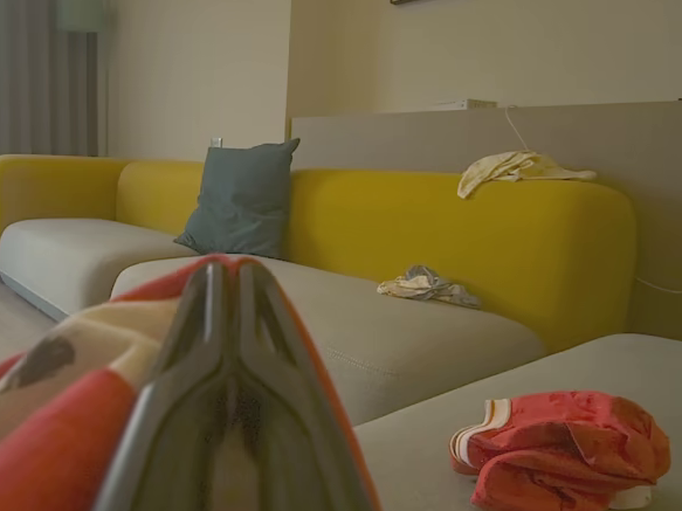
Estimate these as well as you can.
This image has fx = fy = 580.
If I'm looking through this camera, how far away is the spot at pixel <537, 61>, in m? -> Depth: 1.957 meters.
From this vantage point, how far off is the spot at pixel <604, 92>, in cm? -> Maybe 182.7 centimeters.
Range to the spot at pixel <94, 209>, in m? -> 2.728 meters from the camera.
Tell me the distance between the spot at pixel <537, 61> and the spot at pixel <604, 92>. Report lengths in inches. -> Best guess: 9.6 inches.
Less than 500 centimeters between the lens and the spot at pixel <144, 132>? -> yes
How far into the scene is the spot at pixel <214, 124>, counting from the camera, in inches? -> That's 108.4 inches.
